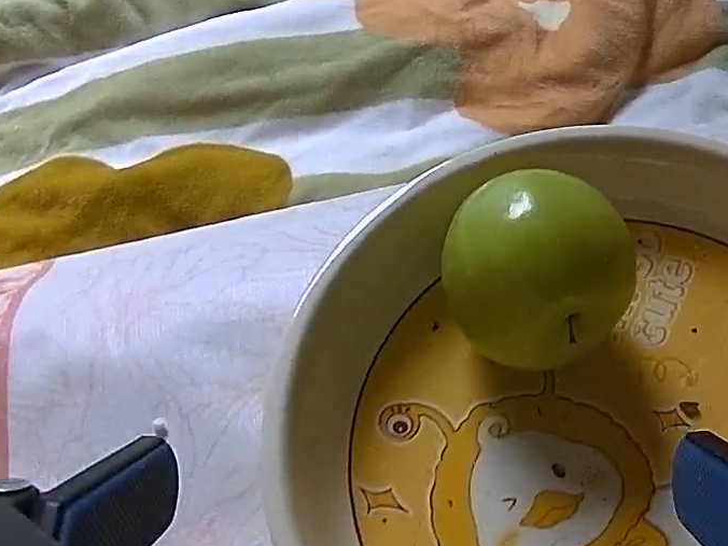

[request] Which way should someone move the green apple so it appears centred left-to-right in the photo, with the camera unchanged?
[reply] left
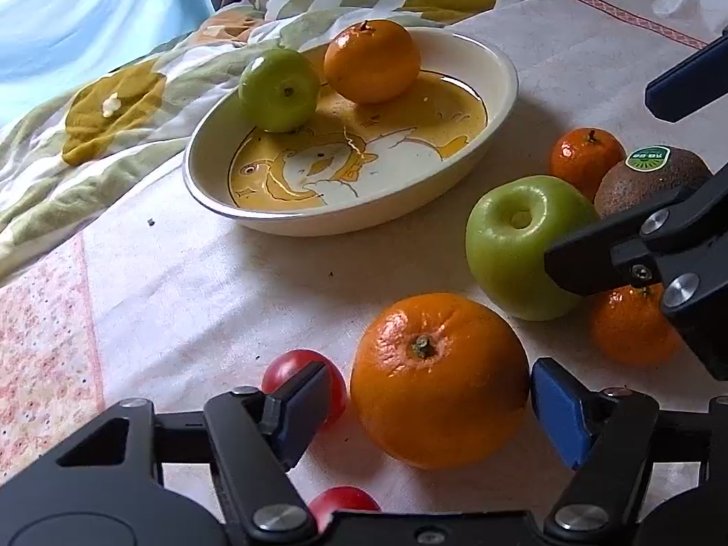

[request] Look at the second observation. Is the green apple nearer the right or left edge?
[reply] right
